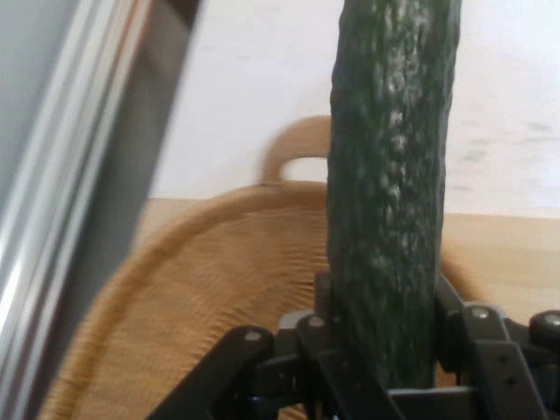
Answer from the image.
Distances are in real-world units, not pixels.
(1) Please determine how far apart the spot at pixel (239, 3) and the spot at pixel (139, 297) are. Roughly is fine.
Solution: Around 299mm.
(2) From where the camera stands, is the cucumber at (392, 180) or the basket at (193, 292) closer?
Solution: The cucumber.
(3) Range to the spot at pixel (284, 40)? Roughly is fine.
Solution: Around 493mm.
(4) How far from the camera would you say the spot at pixel (234, 352) is? Roughly is fine.
Solution: Around 126mm.
(5) Quick check: how far is the spot at pixel (234, 352) from the spot at pixel (284, 40)? Roughly is fine.
Solution: Around 410mm.
(6) Do you think the spot at pixel (239, 3) or the spot at pixel (554, 67) is closer to the camera?
Solution: The spot at pixel (554, 67).
(7) Say the depth of the spot at pixel (139, 297). Roughly is fine.
Solution: Around 370mm.
